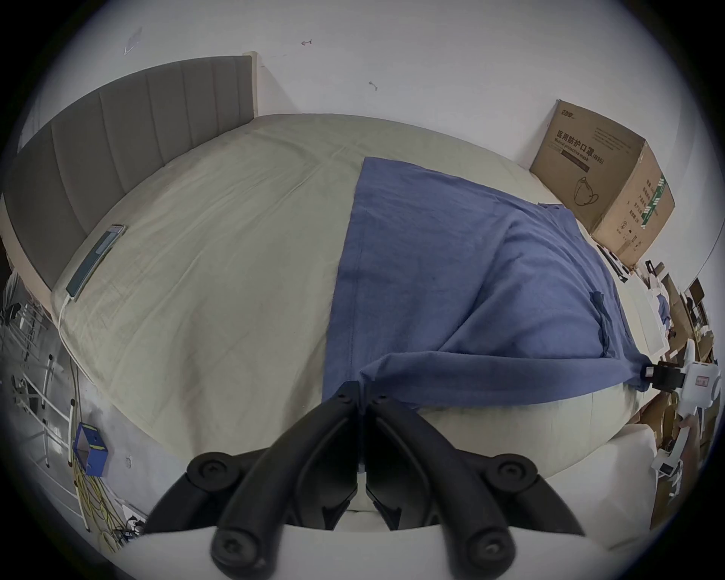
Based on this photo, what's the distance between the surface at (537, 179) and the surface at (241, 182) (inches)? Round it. 47 in.
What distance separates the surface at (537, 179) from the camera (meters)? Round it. 0.71 m.
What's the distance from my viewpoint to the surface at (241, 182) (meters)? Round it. 0.29 m.
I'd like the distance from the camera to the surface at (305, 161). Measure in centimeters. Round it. 36 cm.
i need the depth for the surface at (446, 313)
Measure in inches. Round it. 7 in.
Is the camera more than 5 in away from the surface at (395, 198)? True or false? True.
